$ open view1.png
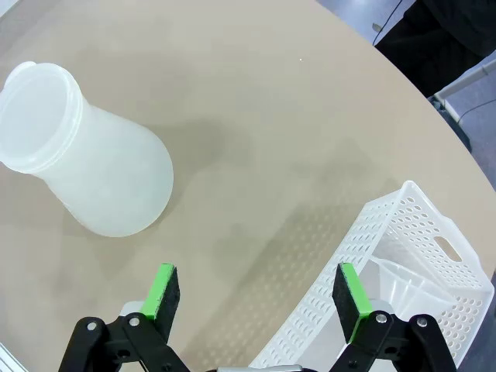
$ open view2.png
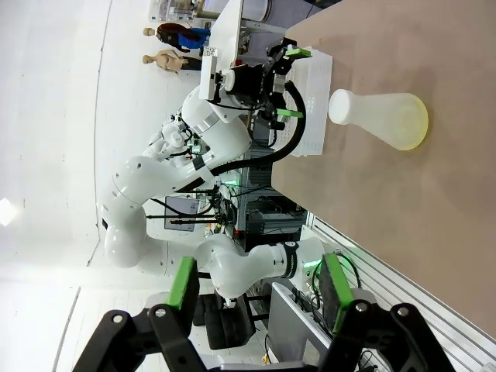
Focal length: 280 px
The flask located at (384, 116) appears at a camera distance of 14.7 inches.
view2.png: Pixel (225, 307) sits 109.1 inches from the camera.
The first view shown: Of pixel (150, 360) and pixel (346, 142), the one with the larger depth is pixel (346, 142).
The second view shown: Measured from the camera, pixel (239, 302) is 103.2 inches away.
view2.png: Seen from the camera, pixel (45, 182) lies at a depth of 134.9 inches.
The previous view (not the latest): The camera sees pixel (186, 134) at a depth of 10.5 inches.
